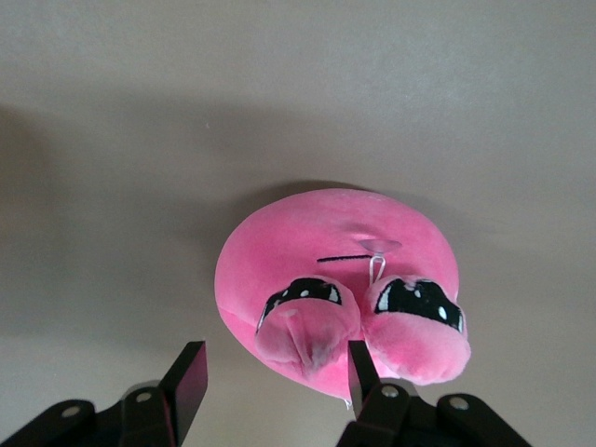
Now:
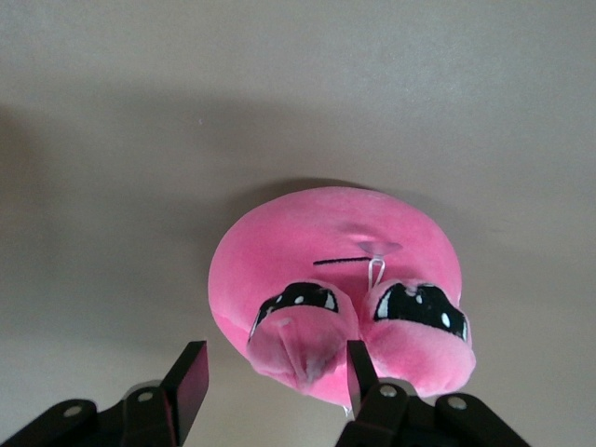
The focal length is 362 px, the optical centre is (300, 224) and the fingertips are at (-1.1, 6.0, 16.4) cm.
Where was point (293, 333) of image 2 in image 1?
[299, 324]
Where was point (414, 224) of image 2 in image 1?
[413, 225]
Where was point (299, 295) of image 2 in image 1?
[304, 289]
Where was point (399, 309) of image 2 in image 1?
[398, 303]
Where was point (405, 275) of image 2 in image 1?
[404, 271]
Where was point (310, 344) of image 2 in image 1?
[315, 333]
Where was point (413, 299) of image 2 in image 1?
[412, 293]
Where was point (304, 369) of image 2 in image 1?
[309, 356]
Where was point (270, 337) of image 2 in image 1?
[277, 328]
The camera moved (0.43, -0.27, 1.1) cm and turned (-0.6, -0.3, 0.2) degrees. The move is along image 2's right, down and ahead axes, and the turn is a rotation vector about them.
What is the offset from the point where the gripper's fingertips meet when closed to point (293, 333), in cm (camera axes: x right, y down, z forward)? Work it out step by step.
Same point in image 1: (299, 324)
Lens distortion: small
Corrected for the turn = (299, 324) rotated by (0.6, 0.3, -0.2) degrees = (301, 320)
Disparity in y = 320 − 333 = -13 px
Pixels from centre = 320 − 224 = 96 px
Depth = (focal length × move down − pixels from centre × move ahead) / disparity = (362 × (-0.27) − 96 × 1.1) / (-13) = (-97.74 − 105.6) / (-13) = -203.34 / (-13) = 15.6 cm
Right of the camera = (x − centre x) × depth / focal length = (293 − 300) × 15.6 / 362 = -0.3 cm
Down from the camera = (y − centre y) × depth / focal length = (333 − 224) × 15.6 / 362 = 4.7 cm
From the fingertips = (right, down, depth) − fingertips = (-0.3, 4.7, 15.6) − (-1.1, 6.0, 16.4) = (0.8, -1.3, -0.8) cm
If I closed now, would that point be between the fingertips? maybe
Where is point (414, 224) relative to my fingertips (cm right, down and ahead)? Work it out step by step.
Same point in image 1: (413, 225)
Lens distortion: small
Corrected for the turn = (413, 225) rotated by (0.6, 0.3, -0.2) degrees = (415, 221)
Disparity in y = 221 − 224 = -3 px, too small to triangulate
Estimated depth ≈ 25.0 cm
Right of the camera = (x − centre x) × depth / focal length = (414 − 300) × 25.0 / 362 = 7.9 cm
Down from the camera = (y − centre y) × depth / focal length = (224 − 224) × 25.0 / 362 = 0.0 cm
From the fingertips = (right, down, depth) − fingertips = (7.9, 0.0, 25.0) − (-1.1, 6.0, 16.4) = (9.0, -6.0, 8.6) cm
If I closed now, would that point be between the fingertips? no
